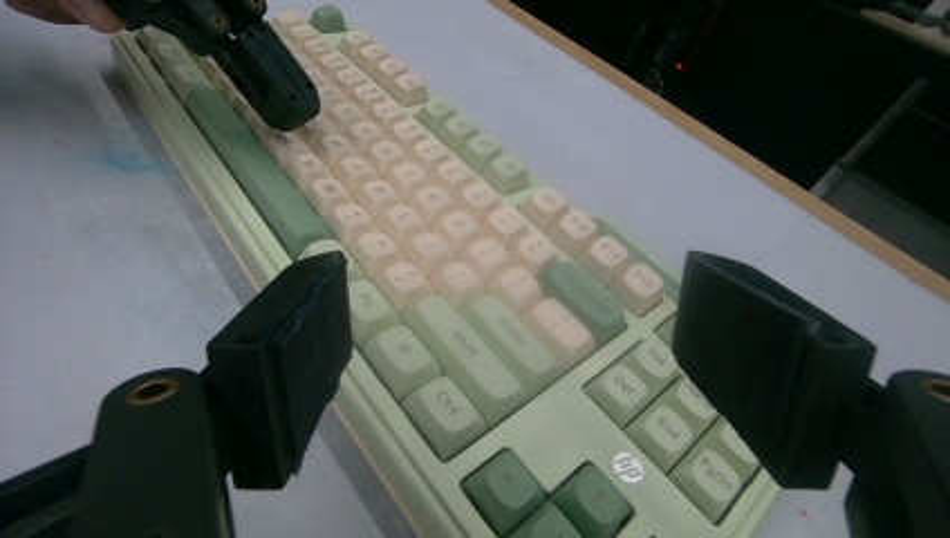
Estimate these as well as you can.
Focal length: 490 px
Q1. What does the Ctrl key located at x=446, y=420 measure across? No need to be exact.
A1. Somewhere near 2 cm.

